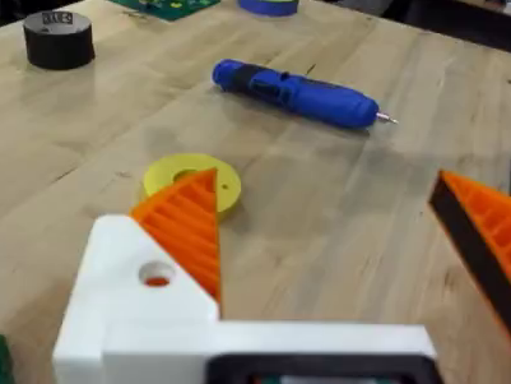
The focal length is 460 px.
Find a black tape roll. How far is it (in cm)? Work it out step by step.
Position in the image: (59, 37)
Edges: (26, 40), (92, 40)
Span in pixels = 92 - 26 = 66 px
Real span ≈ 8.1 cm
Depth = focal length * real span / span in pixels = 460 * 8.1 / 66 = 56.5 cm
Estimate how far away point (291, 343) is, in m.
0.101
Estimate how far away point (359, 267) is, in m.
0.385
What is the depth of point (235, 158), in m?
0.489
